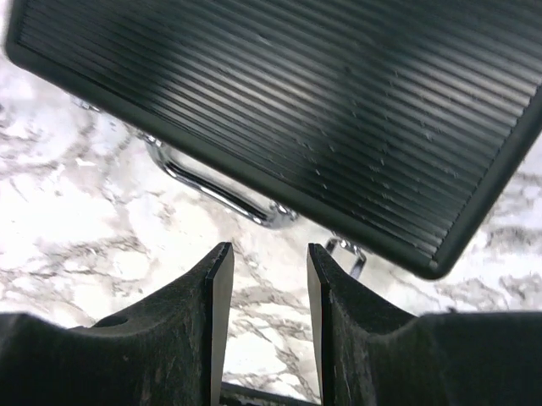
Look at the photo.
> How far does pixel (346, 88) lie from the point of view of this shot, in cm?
That's 18.1 cm.
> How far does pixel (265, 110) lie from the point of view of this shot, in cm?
That's 19.4 cm.
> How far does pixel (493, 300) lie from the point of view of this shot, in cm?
That's 24.0 cm.
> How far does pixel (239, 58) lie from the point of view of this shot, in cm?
That's 19.3 cm.
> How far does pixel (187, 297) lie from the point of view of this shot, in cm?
That's 9.0 cm.
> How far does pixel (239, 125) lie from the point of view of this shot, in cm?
That's 20.0 cm.
